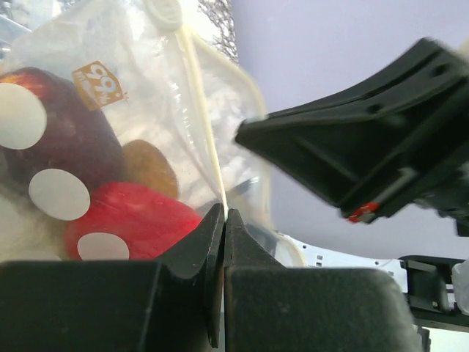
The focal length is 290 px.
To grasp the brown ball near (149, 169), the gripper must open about 17 millimeters.
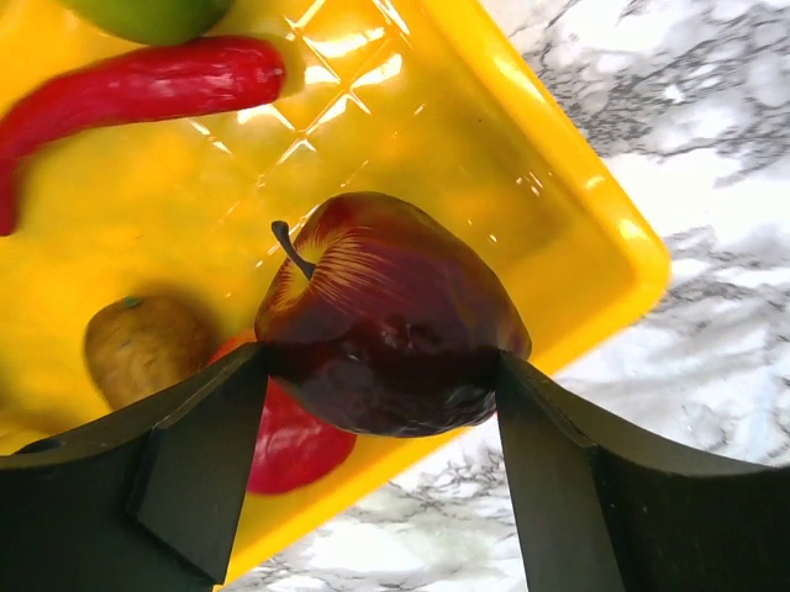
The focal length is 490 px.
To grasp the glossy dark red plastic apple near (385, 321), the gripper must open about 72 millimeters.
